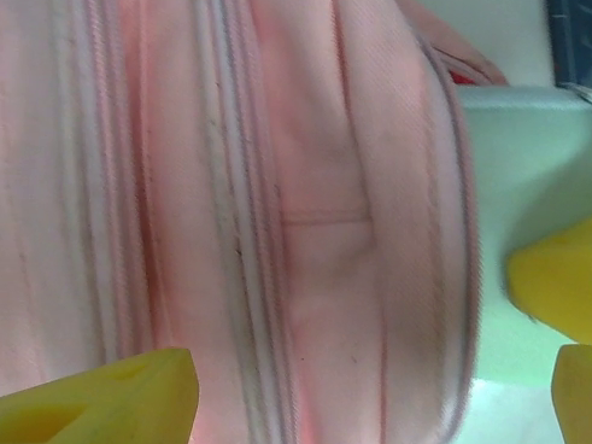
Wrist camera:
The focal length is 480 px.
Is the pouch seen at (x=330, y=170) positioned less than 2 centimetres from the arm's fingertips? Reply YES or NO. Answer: NO.
